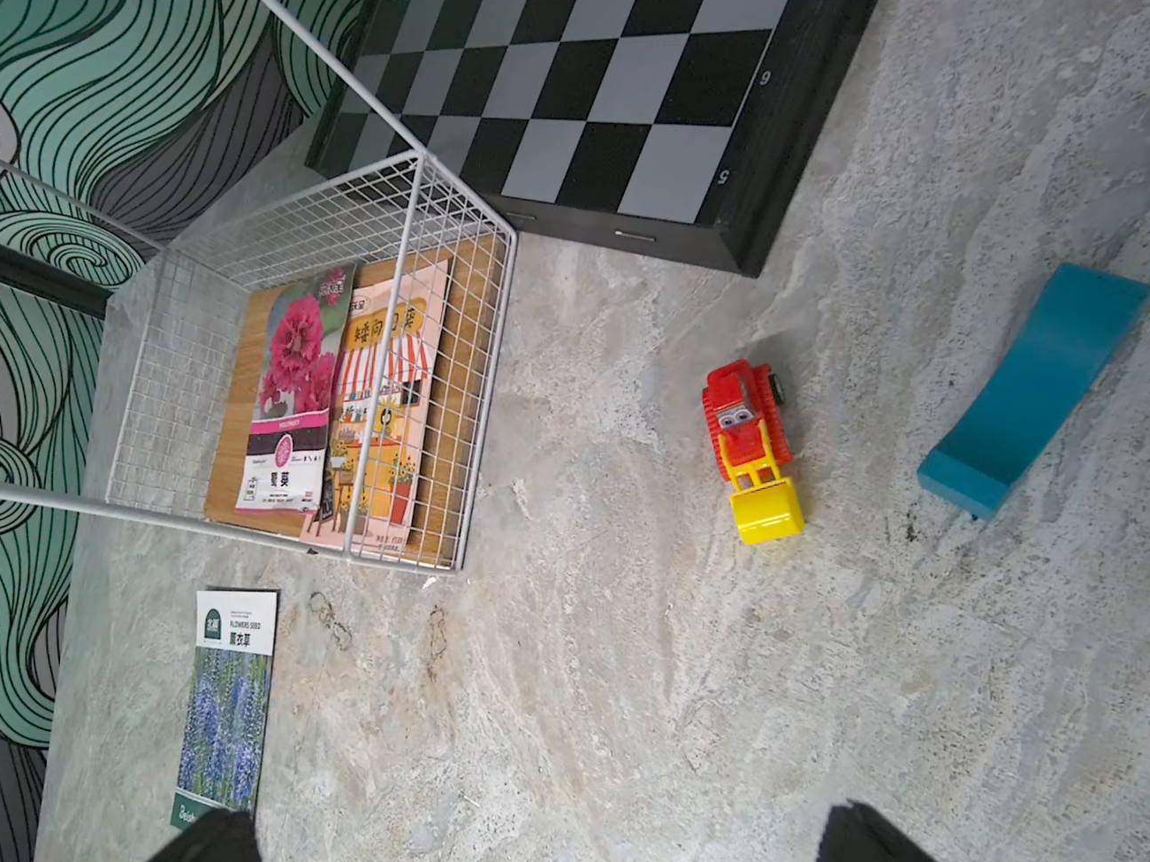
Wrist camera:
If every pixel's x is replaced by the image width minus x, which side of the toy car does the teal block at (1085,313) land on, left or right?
left
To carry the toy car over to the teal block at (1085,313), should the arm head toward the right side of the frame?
yes
